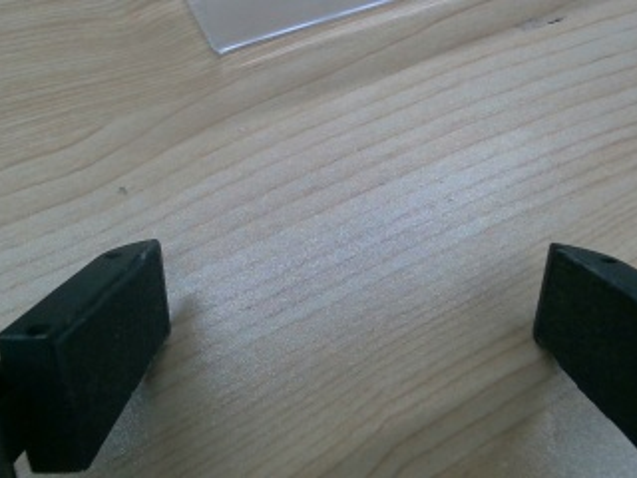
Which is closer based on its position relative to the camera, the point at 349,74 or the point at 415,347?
the point at 415,347

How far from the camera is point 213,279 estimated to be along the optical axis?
0.346 feet

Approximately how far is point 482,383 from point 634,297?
0.04m

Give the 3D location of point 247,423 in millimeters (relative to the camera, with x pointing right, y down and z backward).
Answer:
(-15, 39, -91)

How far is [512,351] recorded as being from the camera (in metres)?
0.10

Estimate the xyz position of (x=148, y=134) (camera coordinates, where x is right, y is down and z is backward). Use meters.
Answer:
(-0.050, -0.031, -0.126)

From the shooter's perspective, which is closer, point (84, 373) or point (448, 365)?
point (84, 373)

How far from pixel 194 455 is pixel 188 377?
1.6 centimetres

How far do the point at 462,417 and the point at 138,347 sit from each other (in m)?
0.07

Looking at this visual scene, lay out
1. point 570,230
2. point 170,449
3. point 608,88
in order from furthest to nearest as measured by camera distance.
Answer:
point 608,88 > point 570,230 > point 170,449

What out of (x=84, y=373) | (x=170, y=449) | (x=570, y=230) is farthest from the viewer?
(x=570, y=230)

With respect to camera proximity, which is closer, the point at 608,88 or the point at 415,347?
the point at 415,347

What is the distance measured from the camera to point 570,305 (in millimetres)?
79

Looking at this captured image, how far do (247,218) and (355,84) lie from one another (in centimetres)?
5.8

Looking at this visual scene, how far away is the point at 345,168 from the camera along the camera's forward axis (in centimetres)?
12.2

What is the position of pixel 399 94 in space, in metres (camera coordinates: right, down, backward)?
(0.025, -0.045, -0.135)

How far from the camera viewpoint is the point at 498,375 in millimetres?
96

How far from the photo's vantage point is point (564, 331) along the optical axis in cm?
8.1

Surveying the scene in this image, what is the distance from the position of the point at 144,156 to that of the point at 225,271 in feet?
0.15

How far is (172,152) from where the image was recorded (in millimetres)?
123

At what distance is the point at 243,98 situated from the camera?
0.13 meters

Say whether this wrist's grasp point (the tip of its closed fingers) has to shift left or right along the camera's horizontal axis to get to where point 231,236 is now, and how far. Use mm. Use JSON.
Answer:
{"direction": "left", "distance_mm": 30}

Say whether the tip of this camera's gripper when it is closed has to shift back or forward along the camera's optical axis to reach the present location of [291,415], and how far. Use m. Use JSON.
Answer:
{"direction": "back", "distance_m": 0.021}

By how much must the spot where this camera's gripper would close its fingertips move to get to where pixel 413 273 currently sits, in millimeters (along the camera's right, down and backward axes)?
(16, 3, 5)

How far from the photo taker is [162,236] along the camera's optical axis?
11.1 centimetres

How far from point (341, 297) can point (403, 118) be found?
0.199 ft

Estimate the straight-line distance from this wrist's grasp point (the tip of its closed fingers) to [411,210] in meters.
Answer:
0.02
